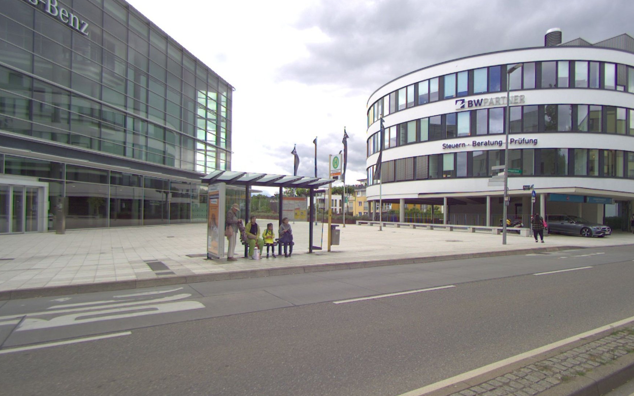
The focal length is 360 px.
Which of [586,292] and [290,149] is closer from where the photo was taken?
[586,292]

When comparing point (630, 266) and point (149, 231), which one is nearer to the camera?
point (630, 266)

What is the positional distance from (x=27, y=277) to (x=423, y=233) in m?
19.7

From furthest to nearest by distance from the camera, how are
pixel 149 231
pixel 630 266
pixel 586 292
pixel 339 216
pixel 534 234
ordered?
pixel 339 216 > pixel 149 231 > pixel 534 234 > pixel 630 266 > pixel 586 292

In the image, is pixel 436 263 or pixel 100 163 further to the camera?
pixel 100 163

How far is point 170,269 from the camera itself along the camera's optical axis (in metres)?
8.47

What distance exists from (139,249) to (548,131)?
32.8 meters

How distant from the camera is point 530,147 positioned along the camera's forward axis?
103ft

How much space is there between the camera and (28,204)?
20.5 meters

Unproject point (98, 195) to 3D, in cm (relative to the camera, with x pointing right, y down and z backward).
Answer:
(-3262, -36, -5377)

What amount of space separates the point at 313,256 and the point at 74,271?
6.02 m

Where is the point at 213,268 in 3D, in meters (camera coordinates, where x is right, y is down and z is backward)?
(-2.47, 1.62, -8.60)

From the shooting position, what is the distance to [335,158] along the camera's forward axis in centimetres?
1290

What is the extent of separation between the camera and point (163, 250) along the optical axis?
13.3 metres

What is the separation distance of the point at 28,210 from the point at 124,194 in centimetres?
3381

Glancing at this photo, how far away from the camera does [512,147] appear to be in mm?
33958

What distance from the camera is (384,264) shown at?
10511mm

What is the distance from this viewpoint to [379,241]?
17.0m

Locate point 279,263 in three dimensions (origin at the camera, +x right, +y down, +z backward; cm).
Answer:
(-98, 165, -940)

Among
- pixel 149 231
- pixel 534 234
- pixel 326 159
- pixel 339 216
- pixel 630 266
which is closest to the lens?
pixel 630 266

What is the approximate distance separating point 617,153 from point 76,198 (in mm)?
69083

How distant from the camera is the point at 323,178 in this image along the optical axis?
472 inches

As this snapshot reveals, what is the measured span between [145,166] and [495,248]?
88.8 ft
